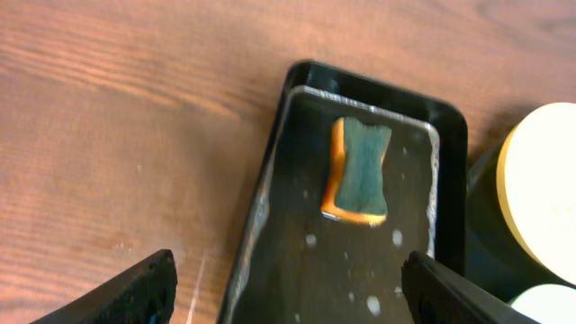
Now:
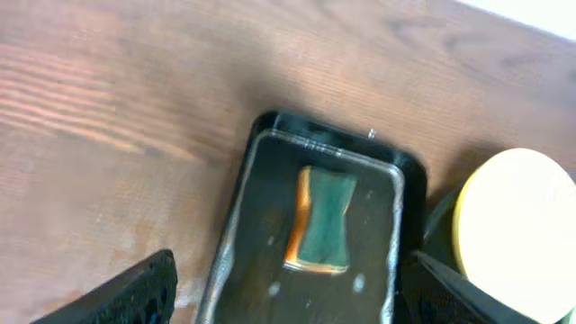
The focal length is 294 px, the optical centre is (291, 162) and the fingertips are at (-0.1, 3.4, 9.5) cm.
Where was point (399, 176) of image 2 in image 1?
[435, 132]
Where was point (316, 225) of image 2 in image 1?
[352, 173]
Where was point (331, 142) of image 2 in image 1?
[364, 99]
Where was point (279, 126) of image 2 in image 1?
[311, 83]
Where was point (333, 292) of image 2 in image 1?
[371, 243]
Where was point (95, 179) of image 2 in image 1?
[136, 130]
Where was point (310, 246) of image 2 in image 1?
[347, 193]
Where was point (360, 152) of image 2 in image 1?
[393, 110]
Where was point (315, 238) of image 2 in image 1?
[352, 186]
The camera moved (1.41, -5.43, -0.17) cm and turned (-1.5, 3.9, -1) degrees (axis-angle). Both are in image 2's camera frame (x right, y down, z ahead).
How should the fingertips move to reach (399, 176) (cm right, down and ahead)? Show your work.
Same point in image 1: (435, 132)
Lens distortion: small
With the camera's turn undone = (435, 132) rotated by (1.5, -3.9, 1) degrees = (412, 128)
Shift in y = 128 - 176 = -48 px
Pixels from centre = 128 - 162 = -34 px
Depth = (focal length · move down - pixels from centre · move ahead) / shift = (294 · (-5.43) - (-34) · (-0.17)) / (-48) = (-1596.42 - 5.78) / (-48) = -1602.2 / (-48) = 33.4 cm
Right of the camera = (x - centre x) · depth / focal length = (399 - 291) · 33.4 / 294 = 12.3 cm
Down from the camera = (y - centre y) · depth / focal length = (176 - 162) · 33.4 / 294 = 1.6 cm
Offset = (right, down, depth) - fingertips = (12.3, 1.6, 33.4) - (-0.1, 3.4, 9.5) = (12.4, -1.8, 23.9) cm
Between the fingers? no
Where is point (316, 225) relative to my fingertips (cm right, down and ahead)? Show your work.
Same point in image 1: (352, 173)
Lens distortion: small
With the camera's turn undone = (352, 173) rotated by (1.5, -3.9, 1) degrees = (331, 166)
Shift in y = 166 - 225 = -59 px
Pixels from centre = 166 - 162 = 4 px
Depth = (focal length · move down - pixels from centre · move ahead) / shift = (294 · (-5.43) - 4 · (-0.17)) / (-59) = (-1596.42 - (-0.68)) / (-59) = -1595.74 / (-59) = 27.0 cm
Right of the camera = (x - centre x) · depth / focal length = (316 - 291) · 27.0 / 294 = 2.3 cm
Down from the camera = (y - centre y) · depth / focal length = (225 - 162) · 27.0 / 294 = 5.8 cm
Offset = (right, down, depth) - fingertips = (2.3, 5.8, 27.0) - (-0.1, 3.4, 9.5) = (2.4, 2.4, 17.5) cm
Between the fingers? no
